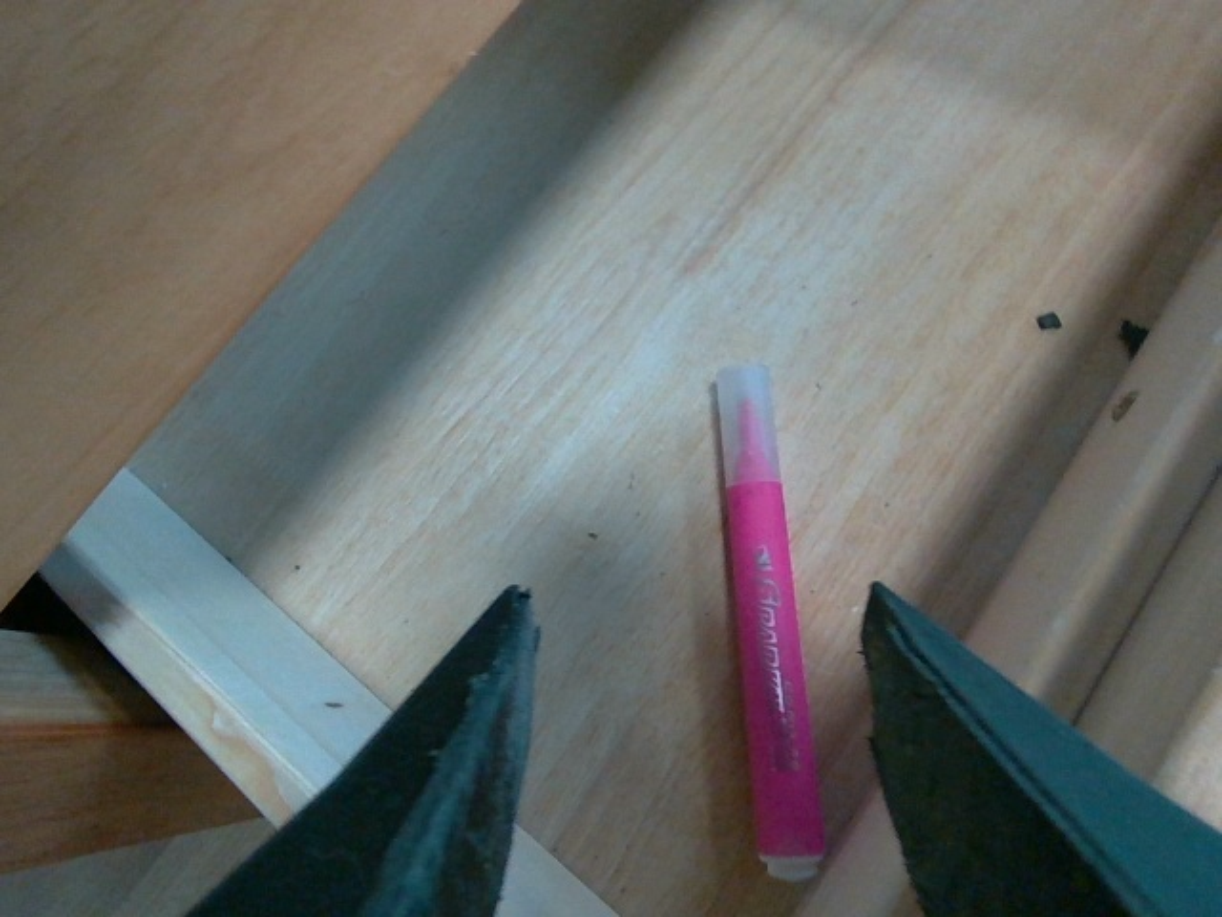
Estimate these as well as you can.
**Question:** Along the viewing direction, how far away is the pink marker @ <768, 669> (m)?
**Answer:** Approximately 0.195m.

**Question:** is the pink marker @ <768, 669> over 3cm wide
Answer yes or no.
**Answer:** no

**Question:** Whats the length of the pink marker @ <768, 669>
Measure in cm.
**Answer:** Around 14.1cm, longest side.

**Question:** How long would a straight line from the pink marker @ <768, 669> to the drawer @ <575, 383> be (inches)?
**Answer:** 4.2in

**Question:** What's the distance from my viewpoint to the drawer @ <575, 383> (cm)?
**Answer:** Somewhere near 24.5cm.

